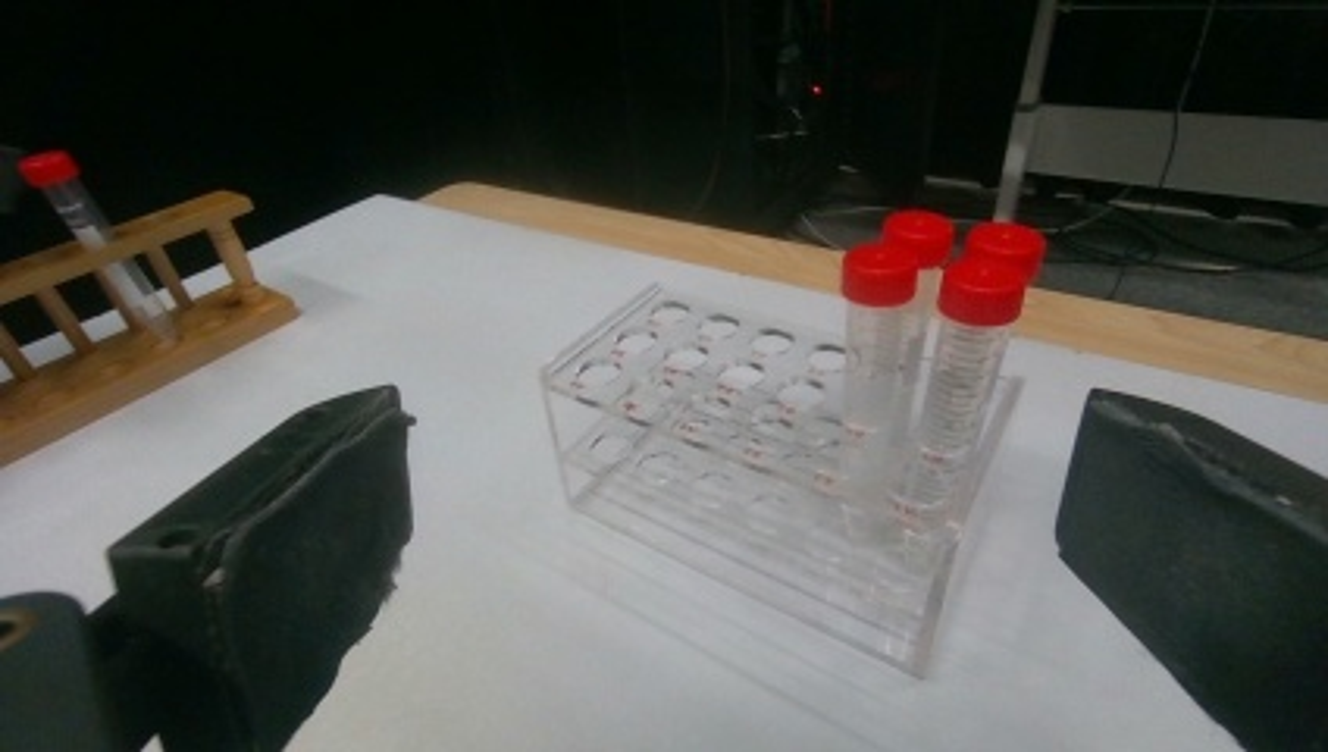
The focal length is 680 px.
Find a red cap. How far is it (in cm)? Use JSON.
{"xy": [878, 264], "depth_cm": 18.7}
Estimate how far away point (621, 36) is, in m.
1.445
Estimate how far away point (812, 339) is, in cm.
26.4
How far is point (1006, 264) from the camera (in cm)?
18.6
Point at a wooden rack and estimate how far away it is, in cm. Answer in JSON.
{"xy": [70, 390], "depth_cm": 38.6}
